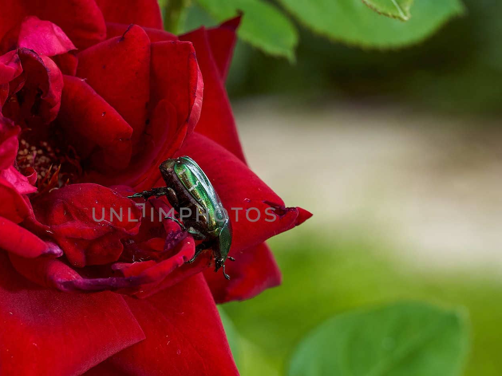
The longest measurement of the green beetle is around 19 mm.
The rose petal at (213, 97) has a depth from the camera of 162 mm.
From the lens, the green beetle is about 137 mm away.
